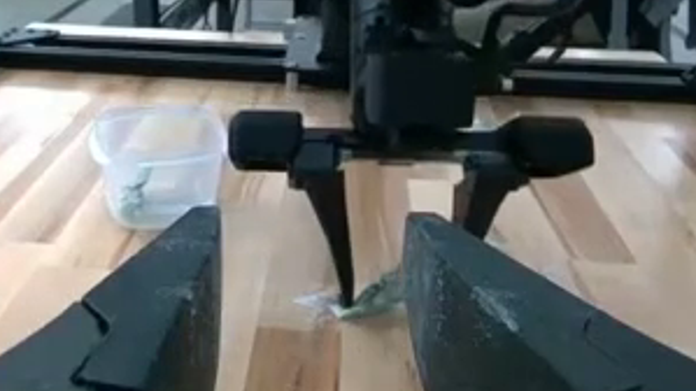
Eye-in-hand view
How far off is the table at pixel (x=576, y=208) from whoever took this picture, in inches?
21.9 in
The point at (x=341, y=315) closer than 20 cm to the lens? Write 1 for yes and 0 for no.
0
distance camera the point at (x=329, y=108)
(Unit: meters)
0.703 m
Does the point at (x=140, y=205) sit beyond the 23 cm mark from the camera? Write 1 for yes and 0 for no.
1
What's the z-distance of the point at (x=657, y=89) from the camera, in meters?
0.786 m
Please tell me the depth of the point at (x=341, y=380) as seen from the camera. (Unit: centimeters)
36.8 cm
